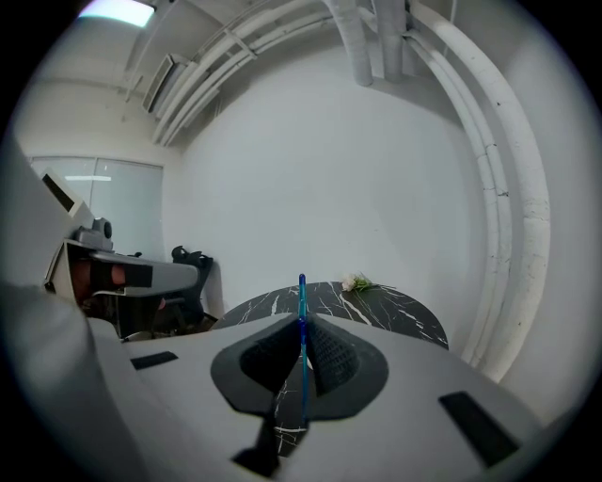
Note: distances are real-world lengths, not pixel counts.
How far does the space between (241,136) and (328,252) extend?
4.640ft

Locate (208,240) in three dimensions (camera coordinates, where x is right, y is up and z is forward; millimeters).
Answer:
(-1111, 20, 1476)

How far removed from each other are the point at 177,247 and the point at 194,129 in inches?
79.46

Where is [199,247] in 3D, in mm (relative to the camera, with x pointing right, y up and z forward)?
(-1326, -62, 1581)

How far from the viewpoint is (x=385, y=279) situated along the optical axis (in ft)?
2.467

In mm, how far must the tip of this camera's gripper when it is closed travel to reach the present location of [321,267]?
829

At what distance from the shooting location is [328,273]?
89.9cm

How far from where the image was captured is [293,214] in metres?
0.978

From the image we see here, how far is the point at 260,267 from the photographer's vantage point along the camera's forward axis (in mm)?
1148

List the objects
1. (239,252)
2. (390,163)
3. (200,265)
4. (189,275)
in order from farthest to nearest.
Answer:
(200,265) > (239,252) > (390,163) > (189,275)

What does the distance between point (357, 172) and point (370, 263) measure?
0.542 metres

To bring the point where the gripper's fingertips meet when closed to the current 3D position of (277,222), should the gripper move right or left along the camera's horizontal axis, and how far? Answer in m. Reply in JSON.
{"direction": "left", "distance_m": 0.186}

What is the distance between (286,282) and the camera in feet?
3.431

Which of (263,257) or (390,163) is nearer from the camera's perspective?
(390,163)

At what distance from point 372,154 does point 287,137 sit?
648mm

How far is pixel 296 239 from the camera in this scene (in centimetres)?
98.1

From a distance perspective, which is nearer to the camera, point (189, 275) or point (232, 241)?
point (189, 275)

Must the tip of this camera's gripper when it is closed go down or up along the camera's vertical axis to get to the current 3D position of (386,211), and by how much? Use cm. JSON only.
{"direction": "up", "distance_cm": 22.7}

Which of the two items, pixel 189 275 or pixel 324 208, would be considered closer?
pixel 189 275

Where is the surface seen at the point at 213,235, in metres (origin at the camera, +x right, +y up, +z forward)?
(-0.993, 0.071, 1.421)

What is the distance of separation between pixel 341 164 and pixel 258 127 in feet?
3.007

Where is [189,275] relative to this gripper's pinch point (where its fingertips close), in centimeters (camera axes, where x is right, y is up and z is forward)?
(-11.1, 1.9, 1.5)

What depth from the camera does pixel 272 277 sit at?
1.100 meters

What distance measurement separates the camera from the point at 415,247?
26.49 inches

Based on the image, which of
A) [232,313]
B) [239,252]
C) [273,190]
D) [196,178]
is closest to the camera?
[232,313]

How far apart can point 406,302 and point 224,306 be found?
69.21 inches

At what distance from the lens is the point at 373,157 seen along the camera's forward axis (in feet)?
2.376
